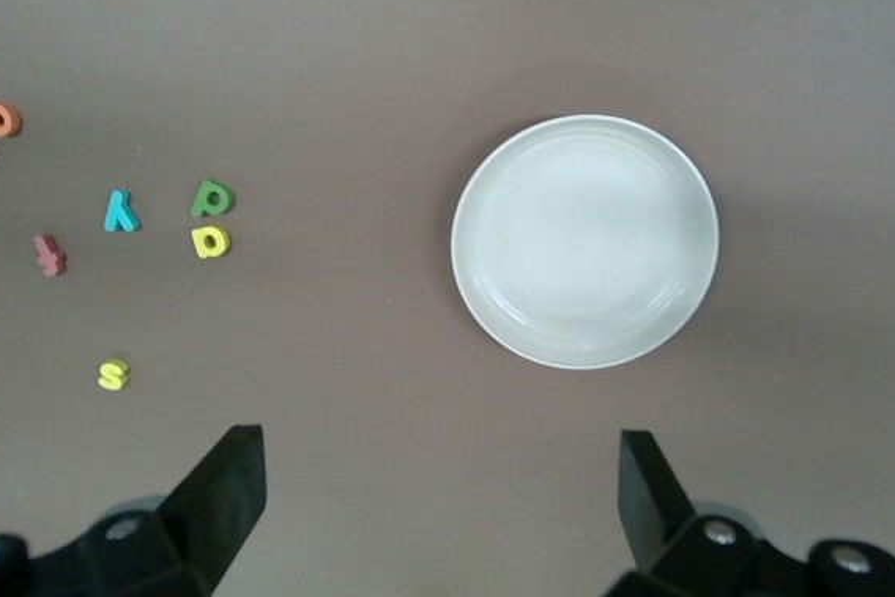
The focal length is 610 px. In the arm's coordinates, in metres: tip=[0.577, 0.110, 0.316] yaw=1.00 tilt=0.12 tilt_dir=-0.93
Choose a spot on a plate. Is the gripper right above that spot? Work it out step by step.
Plate: pixel (586, 219)
Where the gripper would land: (486, 208)
Offset right in the picture: about 0.077 m
Offset up in the picture: about -0.011 m
Picture right, in the arm's axes = (cos(yaw), sin(yaw)) = (cos(1.00), sin(1.00)) = (0.540, 0.841)
Picture up, in the arm's axes = (-sin(yaw), cos(yaw)) = (-0.841, 0.540)
Move = offset right * picture right + offset up * picture up = 0.077 * (0.540, 0.841) + (-0.011) * (-0.841, 0.540) = (0.051, 0.059) m
Target = tip + move = (0.577, 0.110) + (0.051, 0.059) = (0.628, 0.169) m
Length of the move = sqrt(0.051^2 + 0.059^2) = 0.078 m
Lined up (within 0.02 m)? 0.078 >= 0.02, so no
